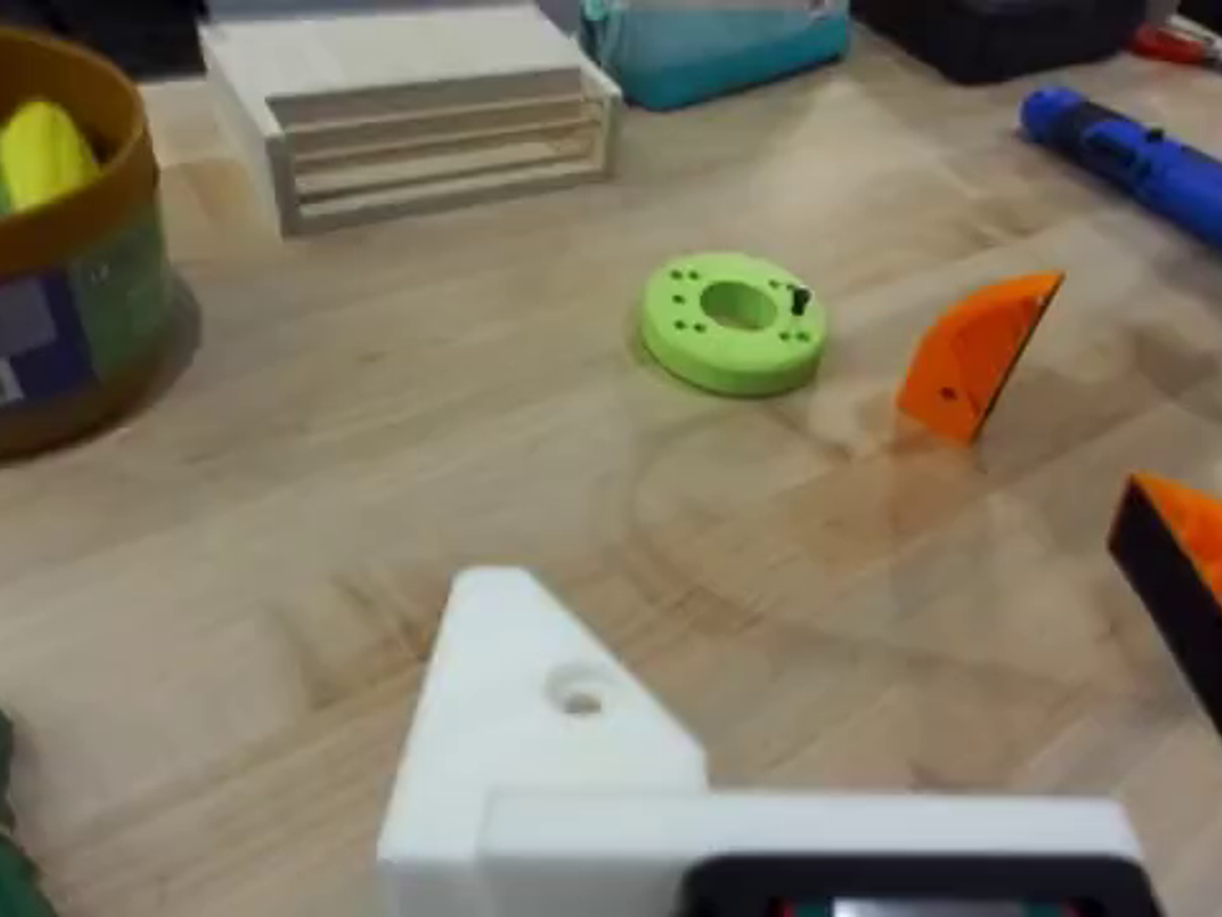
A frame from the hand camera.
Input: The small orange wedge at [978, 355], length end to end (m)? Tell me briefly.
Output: Roughly 0.077 metres.
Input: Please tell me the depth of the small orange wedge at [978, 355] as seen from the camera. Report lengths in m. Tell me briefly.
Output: Looks like 0.397 metres.
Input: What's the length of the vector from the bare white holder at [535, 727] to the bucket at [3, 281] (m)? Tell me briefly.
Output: Estimated: 0.274 metres.
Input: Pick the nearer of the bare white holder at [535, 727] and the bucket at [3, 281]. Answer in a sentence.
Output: The bare white holder is the nearer one.
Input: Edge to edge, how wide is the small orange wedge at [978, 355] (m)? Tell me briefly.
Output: 0.037 metres, roughly.
